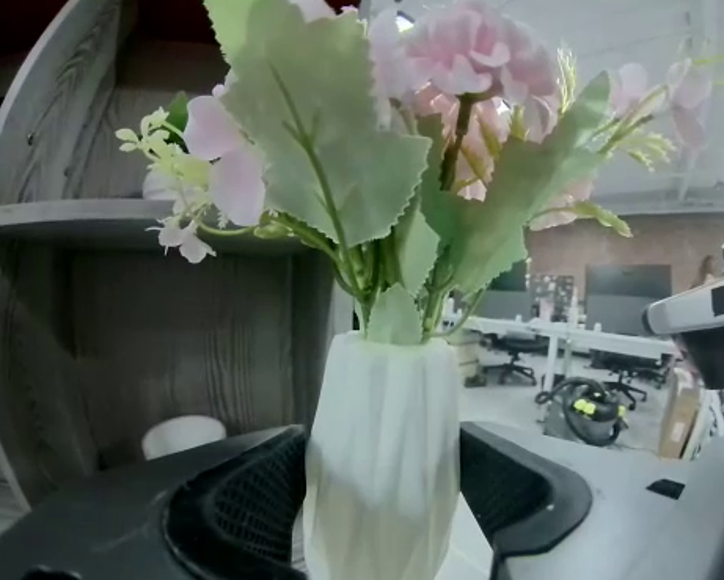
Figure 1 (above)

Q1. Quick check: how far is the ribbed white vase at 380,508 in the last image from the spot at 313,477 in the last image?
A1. Approximately 2.5 cm.

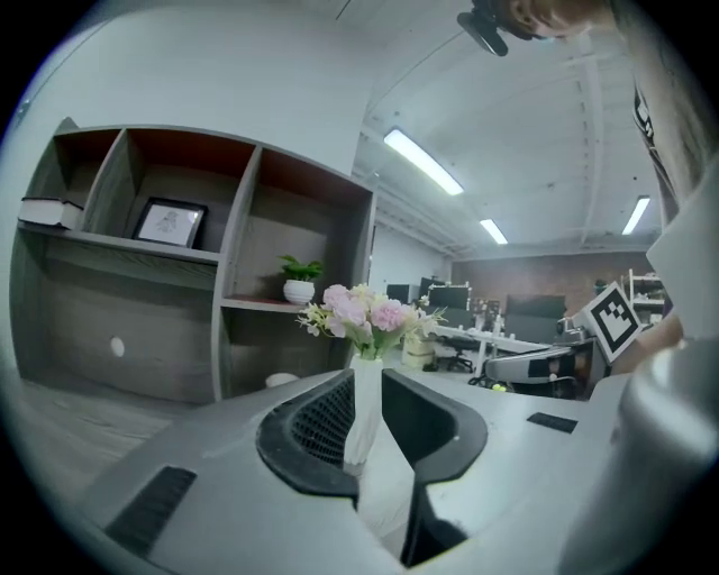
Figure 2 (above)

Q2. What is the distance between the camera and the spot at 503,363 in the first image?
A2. Roughly 272.4 cm from the viewpoint.

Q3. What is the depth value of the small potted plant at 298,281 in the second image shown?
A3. I'd estimate 32.0 cm.

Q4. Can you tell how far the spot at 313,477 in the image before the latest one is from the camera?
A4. Roughly 6.6 cm.

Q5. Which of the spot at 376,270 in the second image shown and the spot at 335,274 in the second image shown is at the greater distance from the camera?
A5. It's the spot at 376,270 in the second image shown.

